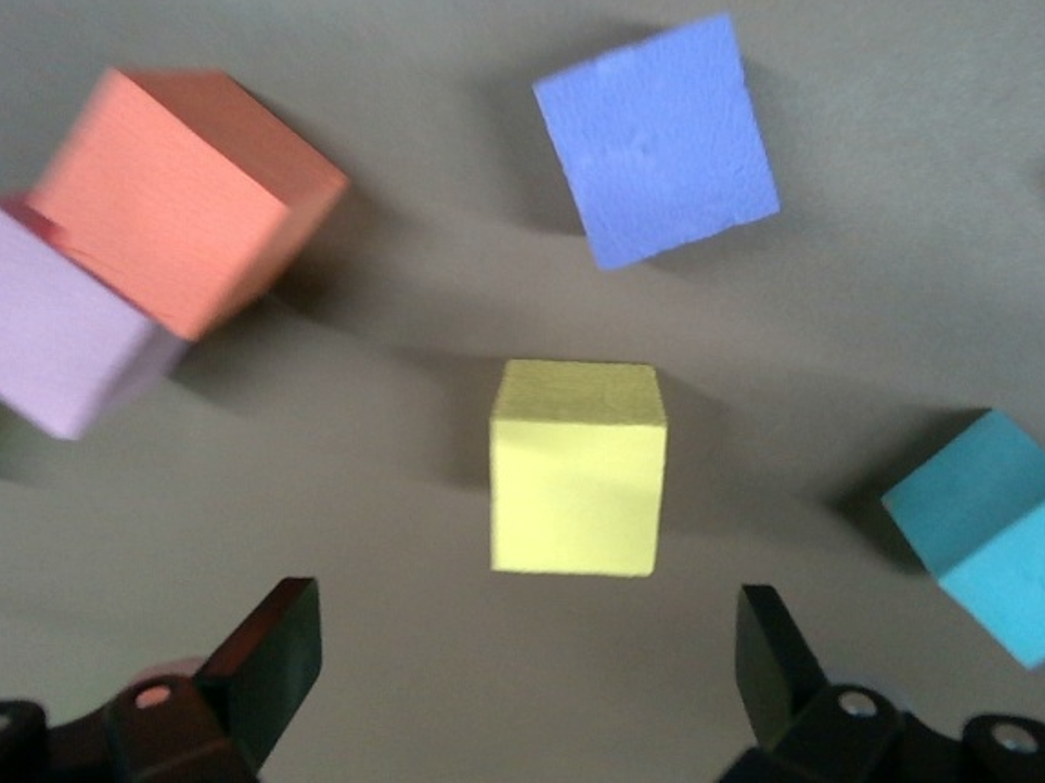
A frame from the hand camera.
[request] If the image were flipped horizontally, which would be further left, the orange block near x=185, y=201 or the cyan block near x=1016, y=537?
(A) the cyan block (B) the orange block
[reply] A
[request] After spinning the image half a turn, is the purple block near x=61, y=323 on the left-hand side?
(A) no (B) yes
[reply] A
[request] Should a gripper that must stay clear of the yellow block near x=576, y=466 avoid moving right from the cyan block near x=1016, y=537, as seen by the camera?
(A) yes (B) no
[reply] B
[request] Splitting the picture with one vertical line so the purple block near x=61, y=323 and the yellow block near x=576, y=466 land on different sides, which side gets the yellow block near x=576, y=466: right or left?
(A) right (B) left
[reply] A
[request] To drag a selection box from the center of the orange block near x=185, y=201 to the center of the cyan block near x=1016, y=537 in top-origin pixel coordinates, would the y displacement be positive or negative?
(A) negative (B) positive
[reply] B
